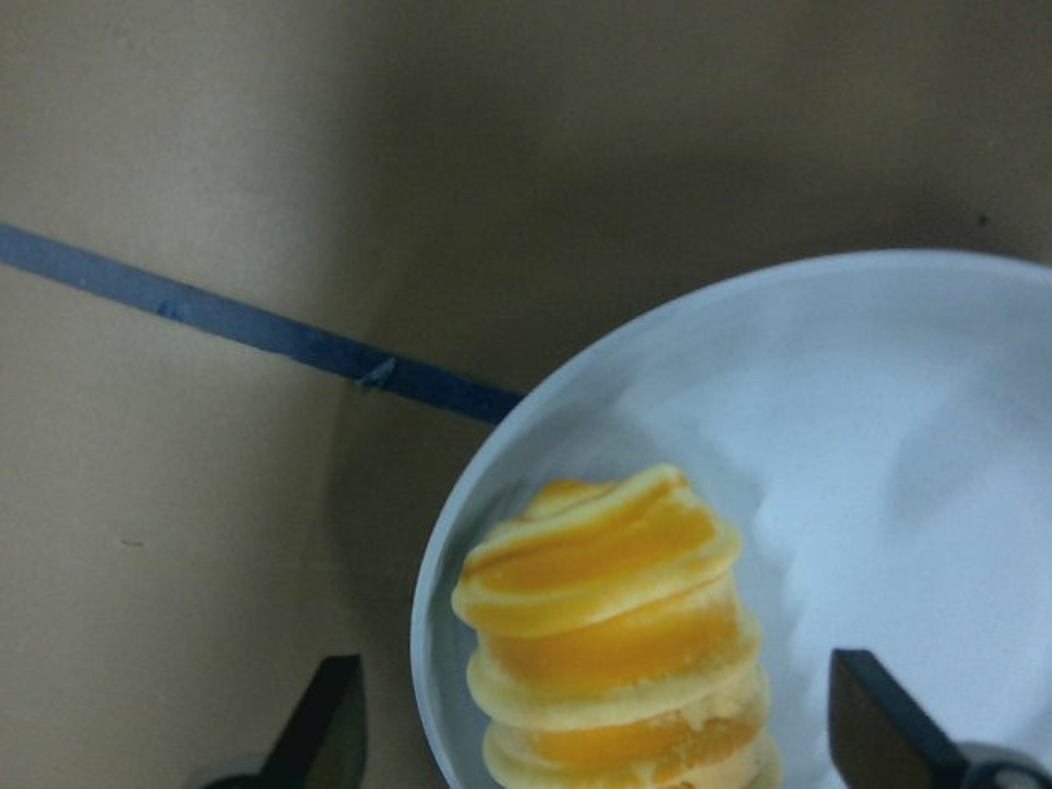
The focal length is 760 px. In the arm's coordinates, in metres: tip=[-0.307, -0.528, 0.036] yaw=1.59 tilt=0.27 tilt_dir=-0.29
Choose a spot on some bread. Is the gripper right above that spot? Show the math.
Bread: at (615, 641)
Where the gripper would land: (589, 670)
Error right in the image ≈ 0.005 m
Error up in the image ≈ 0.008 m
Image right, in the arm's axes = (cos(yaw), sin(yaw)) = (cos(1.59), sin(1.59)) = (-0.019, 1.000)
Image up, in the arm's axes = (-sin(yaw), cos(yaw)) = (-1.000, -0.019)
Move = error right * image right + error up * image up = 0.005 * (-0.019, 1.000) + 0.008 * (-1.000, -0.019) = (-0.008, 0.005) m
Goal = tip + move = (-0.307, -0.528) + (-0.008, 0.005) = (-0.315, -0.523) m
Length of the move = sqrt((-0.008)^2 + 0.005^2) = 0.009 m
Lined up (within 0.02 m)? 0.009 < 0.02, so yes
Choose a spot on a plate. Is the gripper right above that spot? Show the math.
Plate: at (886, 442)
Where the gripper would land: (589, 670)
Error right in the image ≈ 0.068 m
Error up in the image ≈ 0.038 m
Image right, in the arm's axes = (cos(yaw), sin(yaw)) = (cos(1.59), sin(1.59)) = (-0.019, 1.000)
Image up, in the arm's axes = (-sin(yaw), cos(yaw)) = (-1.000, -0.019)
Move = error right * image right + error up * image up = 0.068 * (-0.019, 1.000) + 0.038 * (-1.000, -0.019) = (-0.039, 0.067) m
Goal = tip + move = (-0.307, -0.528) + (-0.039, 0.067) = (-0.346, -0.461) m
Length of the move = sqrt((-0.039)^2 + 0.067^2) = 0.078 m
Lined up (within 0.02 m)? 0.078 >= 0.02, so no
